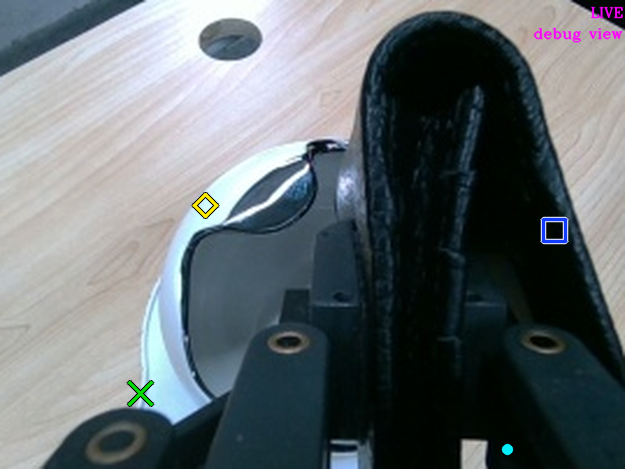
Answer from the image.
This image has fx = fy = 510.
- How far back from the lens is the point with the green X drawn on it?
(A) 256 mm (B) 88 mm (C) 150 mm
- (A) 256 mm
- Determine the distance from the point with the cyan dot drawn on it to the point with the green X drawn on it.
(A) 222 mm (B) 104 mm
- (A) 222 mm
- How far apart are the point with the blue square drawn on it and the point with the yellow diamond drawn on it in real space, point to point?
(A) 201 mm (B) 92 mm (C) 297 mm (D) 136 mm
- (D) 136 mm
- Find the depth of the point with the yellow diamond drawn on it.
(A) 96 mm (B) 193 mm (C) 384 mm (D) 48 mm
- (B) 193 mm
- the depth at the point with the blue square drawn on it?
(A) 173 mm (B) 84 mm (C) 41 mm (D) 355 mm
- (B) 84 mm
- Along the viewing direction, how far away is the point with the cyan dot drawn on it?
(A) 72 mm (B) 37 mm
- (A) 72 mm
